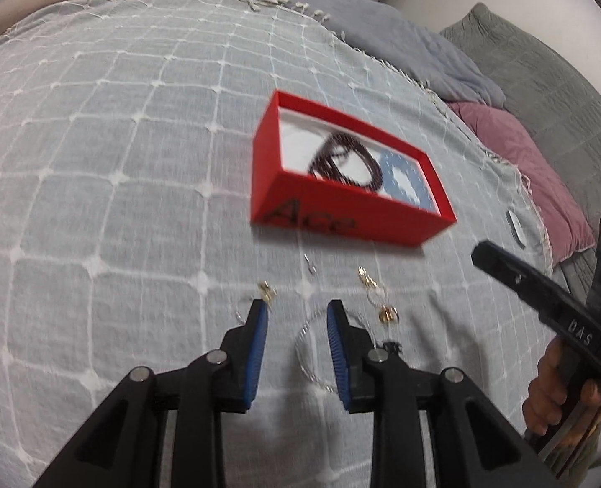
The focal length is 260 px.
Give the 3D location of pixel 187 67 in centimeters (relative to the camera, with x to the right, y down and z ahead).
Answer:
(-13.4, -21.1, 23.3)

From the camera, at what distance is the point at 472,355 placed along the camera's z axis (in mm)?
221

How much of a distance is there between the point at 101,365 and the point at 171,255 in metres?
0.083

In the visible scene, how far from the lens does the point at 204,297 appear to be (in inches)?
5.80

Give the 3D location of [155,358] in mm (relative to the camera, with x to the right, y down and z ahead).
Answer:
(-81, 64, 118)

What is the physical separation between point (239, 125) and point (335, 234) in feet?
0.441

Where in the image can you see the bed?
[98,181]

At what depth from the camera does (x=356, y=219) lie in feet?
0.624

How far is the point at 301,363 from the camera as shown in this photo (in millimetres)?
153

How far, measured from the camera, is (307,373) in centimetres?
15.2

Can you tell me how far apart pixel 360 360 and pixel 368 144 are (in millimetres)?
202

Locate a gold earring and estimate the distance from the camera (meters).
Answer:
(267,292), 0.166 meters

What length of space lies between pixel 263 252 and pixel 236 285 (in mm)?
32

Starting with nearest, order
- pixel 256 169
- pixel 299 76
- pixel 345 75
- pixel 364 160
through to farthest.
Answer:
pixel 256 169, pixel 364 160, pixel 299 76, pixel 345 75

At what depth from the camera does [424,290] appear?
229 mm

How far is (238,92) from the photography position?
243mm

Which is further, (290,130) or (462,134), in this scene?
(462,134)

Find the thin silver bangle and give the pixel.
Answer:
(308, 357)

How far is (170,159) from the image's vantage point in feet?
0.575

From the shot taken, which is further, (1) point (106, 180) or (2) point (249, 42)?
(2) point (249, 42)
